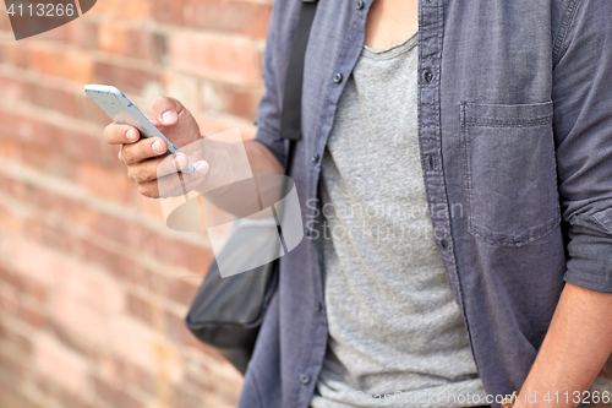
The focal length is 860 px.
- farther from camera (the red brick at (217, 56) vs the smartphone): red brick
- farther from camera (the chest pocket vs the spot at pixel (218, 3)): spot at pixel (218, 3)
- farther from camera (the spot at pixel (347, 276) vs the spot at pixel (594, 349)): spot at pixel (347, 276)
